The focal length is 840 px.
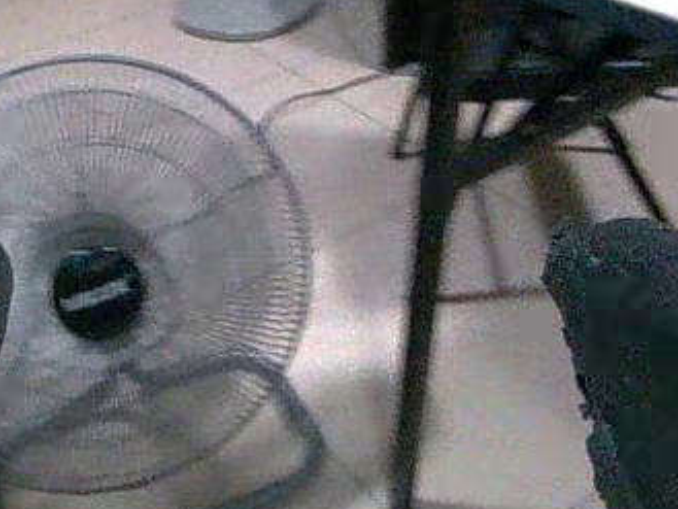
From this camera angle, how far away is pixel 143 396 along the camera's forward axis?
0.846 m

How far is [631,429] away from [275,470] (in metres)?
0.919

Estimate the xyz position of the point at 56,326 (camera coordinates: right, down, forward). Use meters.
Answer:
(-0.264, 0.069, 0.763)

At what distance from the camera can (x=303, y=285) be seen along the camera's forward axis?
2.820 feet

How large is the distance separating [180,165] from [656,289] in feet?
2.485

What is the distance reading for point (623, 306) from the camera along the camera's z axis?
0.088 meters

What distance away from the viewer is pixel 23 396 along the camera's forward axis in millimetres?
788

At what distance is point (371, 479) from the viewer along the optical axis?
0.968 m

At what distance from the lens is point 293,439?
1.005m

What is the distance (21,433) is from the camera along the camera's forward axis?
80.5cm

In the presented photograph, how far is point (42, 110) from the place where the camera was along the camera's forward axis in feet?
2.531

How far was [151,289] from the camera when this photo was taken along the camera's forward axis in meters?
0.798

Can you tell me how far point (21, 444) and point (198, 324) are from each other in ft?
0.687

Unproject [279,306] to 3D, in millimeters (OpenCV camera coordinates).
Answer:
(-63, 53, 864)

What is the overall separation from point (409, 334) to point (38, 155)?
392mm

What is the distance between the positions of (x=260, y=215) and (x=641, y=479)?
29.81 inches

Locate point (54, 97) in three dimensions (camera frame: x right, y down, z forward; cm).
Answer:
(-27.4, -14.9, 76.9)

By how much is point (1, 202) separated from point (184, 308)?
0.684 ft
